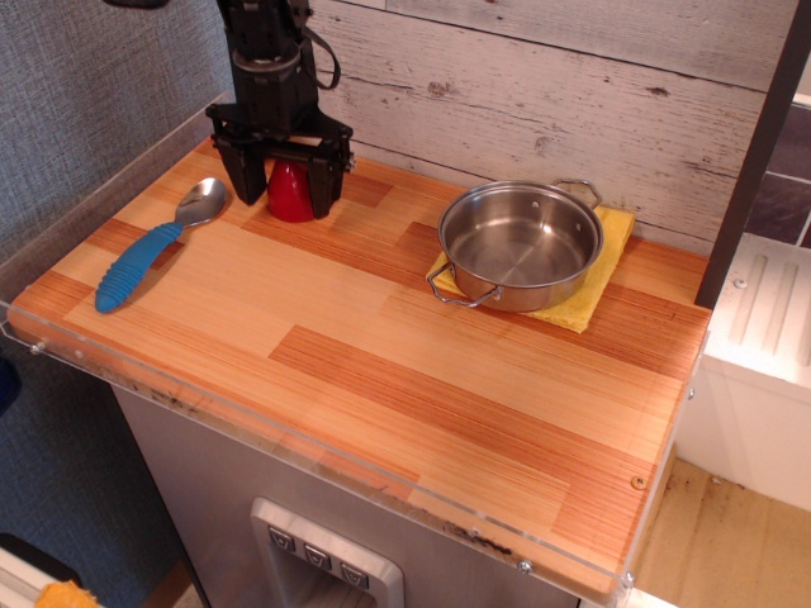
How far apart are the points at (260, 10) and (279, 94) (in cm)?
5.1
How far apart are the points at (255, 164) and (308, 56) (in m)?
0.088
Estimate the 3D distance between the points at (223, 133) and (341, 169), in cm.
8.3
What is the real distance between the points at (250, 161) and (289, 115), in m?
0.064
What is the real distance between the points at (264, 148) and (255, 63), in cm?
6.8
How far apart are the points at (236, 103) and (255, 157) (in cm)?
4.0
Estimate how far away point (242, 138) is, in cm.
50.9
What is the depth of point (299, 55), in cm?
47.2
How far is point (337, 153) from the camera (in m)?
0.494
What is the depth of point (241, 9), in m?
0.431
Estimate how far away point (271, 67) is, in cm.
44.7
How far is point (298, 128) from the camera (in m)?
0.483
